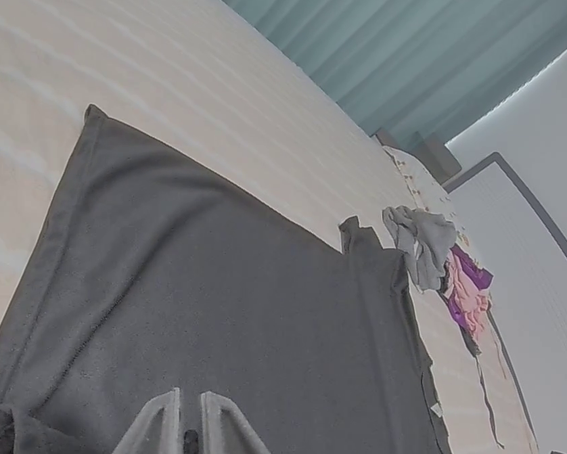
Input: How far away from the viewer does the spot at column 47, row 370 sit?
Output: Approx. 5.7 inches
Input: what is distance between the spot at column 118, row 66 and the spot at column 18, row 415
Output: Approx. 14.8 inches
Input: The spot at column 496, row 327 is how far from the camera?
Output: Approx. 55.2 inches
